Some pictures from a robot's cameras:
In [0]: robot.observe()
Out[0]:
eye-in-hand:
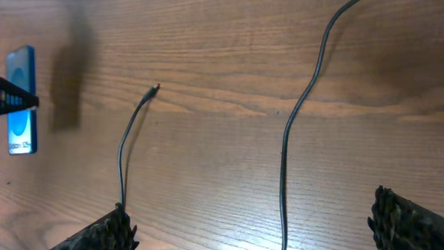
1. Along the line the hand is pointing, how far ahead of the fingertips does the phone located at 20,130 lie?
240 mm.
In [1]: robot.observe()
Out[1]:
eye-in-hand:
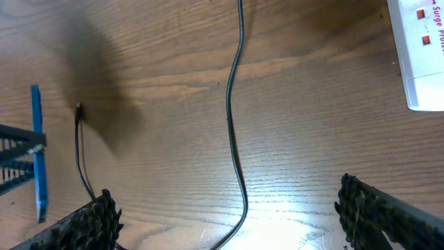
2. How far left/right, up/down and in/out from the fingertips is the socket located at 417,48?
165 mm to the right, 51 mm up and 125 mm forward.
